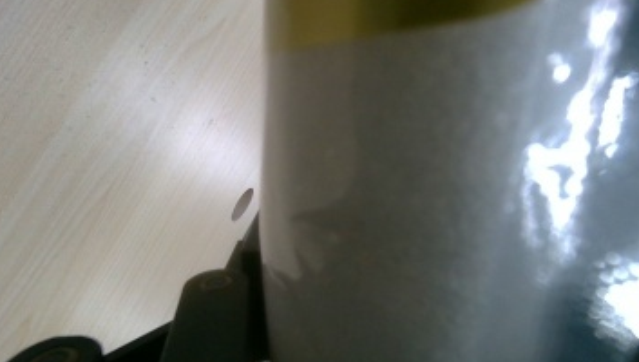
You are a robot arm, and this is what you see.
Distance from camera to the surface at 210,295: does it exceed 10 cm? No.
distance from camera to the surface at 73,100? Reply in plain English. It's 20.1 cm away.
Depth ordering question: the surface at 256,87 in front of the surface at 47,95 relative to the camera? No.
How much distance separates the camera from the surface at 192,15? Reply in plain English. Maybe 25.2 cm.
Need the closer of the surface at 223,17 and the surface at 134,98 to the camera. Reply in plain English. The surface at 134,98 is closer.
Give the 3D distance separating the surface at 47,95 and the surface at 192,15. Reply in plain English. They're about 10.4 cm apart.
